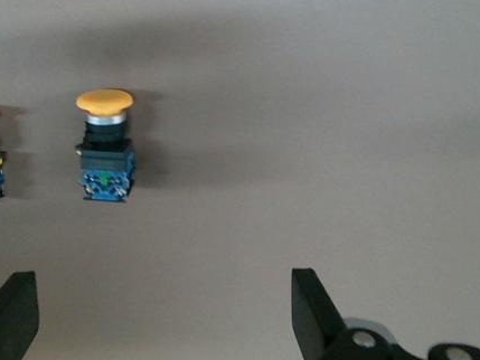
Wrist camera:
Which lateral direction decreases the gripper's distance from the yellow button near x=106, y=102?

left

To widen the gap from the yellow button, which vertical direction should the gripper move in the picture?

down

